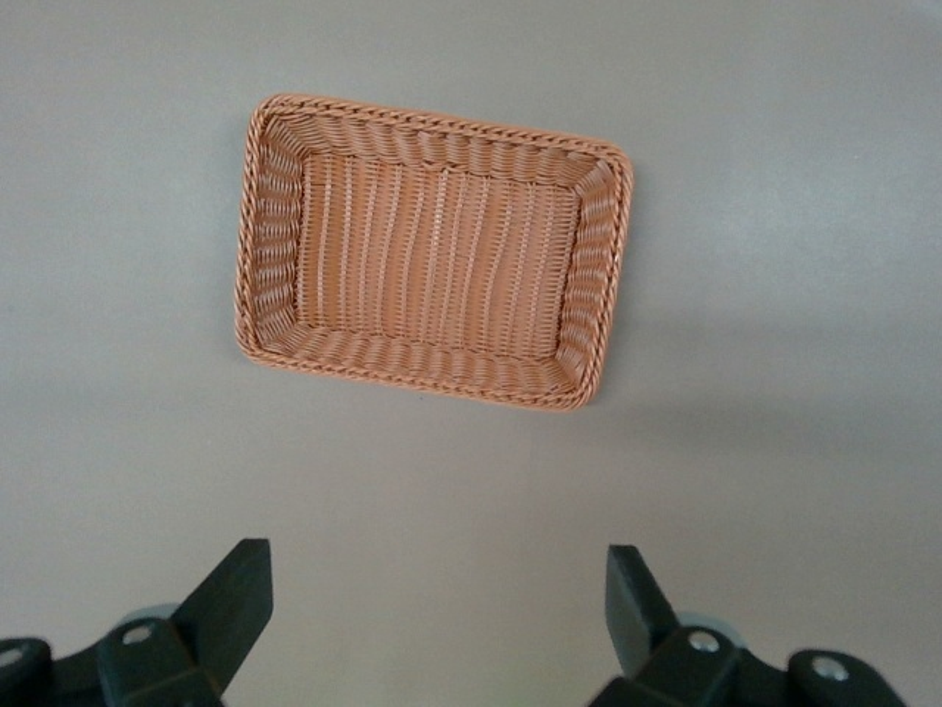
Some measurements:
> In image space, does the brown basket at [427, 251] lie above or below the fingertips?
above
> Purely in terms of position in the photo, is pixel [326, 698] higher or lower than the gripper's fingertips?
lower
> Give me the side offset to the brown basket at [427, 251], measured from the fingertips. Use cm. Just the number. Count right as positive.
-3.8
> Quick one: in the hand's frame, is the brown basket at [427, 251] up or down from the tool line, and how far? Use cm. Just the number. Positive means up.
13.4
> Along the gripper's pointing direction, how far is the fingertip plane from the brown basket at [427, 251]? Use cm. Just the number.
41.6
